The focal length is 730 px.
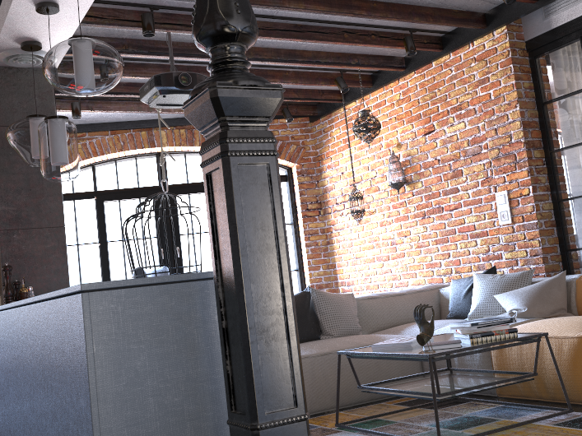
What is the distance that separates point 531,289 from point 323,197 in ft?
11.4

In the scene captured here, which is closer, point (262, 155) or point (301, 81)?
point (262, 155)

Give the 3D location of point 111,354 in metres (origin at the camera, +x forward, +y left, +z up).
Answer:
(1.85, 0.46, -0.35)

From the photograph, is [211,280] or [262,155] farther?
[211,280]

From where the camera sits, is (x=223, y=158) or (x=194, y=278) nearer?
(x=223, y=158)

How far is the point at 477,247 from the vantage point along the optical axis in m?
5.98

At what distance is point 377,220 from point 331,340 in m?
2.50

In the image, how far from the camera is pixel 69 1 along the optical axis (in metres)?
3.84

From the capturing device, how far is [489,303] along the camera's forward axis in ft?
16.6

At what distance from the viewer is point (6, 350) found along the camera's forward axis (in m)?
3.03

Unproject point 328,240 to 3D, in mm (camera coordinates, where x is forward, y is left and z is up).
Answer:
(7955, -412, -245)

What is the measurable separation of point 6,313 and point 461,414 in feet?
7.72

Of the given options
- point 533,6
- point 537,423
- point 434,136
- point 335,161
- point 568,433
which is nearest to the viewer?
point 568,433

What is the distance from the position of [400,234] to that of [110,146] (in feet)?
10.3

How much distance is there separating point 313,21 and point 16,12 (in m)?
2.26

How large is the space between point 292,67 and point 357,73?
78 cm

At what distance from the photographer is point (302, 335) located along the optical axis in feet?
16.4

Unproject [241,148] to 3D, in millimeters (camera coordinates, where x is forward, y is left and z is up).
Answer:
(1746, 119, 167)

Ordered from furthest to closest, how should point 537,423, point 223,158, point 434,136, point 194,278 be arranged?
point 434,136 → point 537,423 → point 194,278 → point 223,158

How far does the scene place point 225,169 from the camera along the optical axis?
173cm

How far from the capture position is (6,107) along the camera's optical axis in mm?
4675

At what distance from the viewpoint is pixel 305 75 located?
666 cm

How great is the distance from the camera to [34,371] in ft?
8.17
